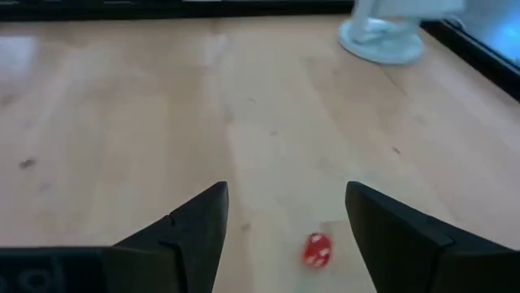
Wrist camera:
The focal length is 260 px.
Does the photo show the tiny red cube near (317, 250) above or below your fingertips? below
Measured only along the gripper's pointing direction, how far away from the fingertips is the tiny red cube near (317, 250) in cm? 2.4 cm
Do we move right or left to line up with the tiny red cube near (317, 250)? right
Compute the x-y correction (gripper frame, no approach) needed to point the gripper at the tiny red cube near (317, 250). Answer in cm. 2.2 cm to the right / 5.2 cm down
